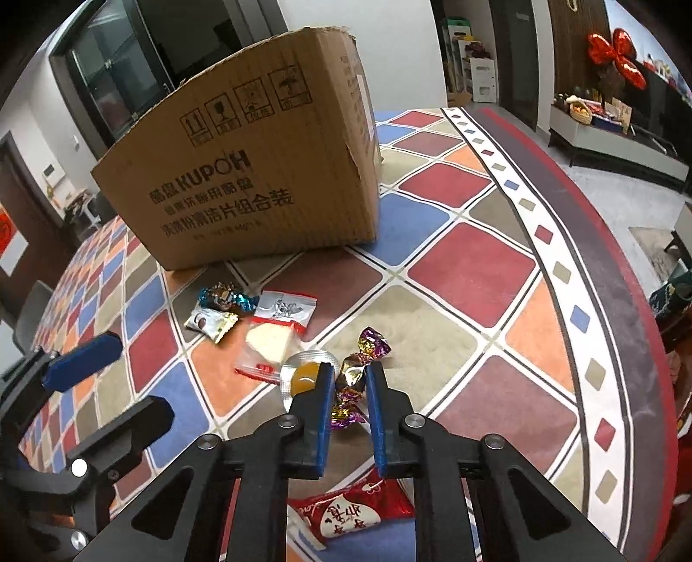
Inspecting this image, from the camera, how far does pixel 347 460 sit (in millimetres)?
115

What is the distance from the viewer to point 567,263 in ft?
0.464

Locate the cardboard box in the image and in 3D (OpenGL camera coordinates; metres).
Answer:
[260, 173], at (-0.055, 0.076, -0.143)

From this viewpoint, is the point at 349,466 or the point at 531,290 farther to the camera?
the point at 531,290

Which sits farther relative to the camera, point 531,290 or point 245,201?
point 245,201

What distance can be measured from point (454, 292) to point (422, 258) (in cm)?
3.4

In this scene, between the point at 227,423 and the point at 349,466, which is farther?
the point at 227,423

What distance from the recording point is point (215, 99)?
0.330ft

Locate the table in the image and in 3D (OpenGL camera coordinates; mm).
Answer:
[467,263], at (78, 23, -164)

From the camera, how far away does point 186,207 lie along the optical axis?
0.168 meters

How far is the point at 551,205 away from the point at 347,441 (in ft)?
0.784

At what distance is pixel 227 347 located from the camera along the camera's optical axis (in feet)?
0.569

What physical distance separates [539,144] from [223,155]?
2.416 m

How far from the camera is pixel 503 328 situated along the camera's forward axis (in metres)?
0.133

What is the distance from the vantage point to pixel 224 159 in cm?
13.4

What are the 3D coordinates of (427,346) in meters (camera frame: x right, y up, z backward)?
(0.043, -0.026, -0.141)

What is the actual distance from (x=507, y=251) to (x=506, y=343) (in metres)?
0.071

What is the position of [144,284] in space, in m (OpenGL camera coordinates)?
(-0.256, 0.017, -0.260)

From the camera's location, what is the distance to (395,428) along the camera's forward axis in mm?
78

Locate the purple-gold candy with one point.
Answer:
[361,367]
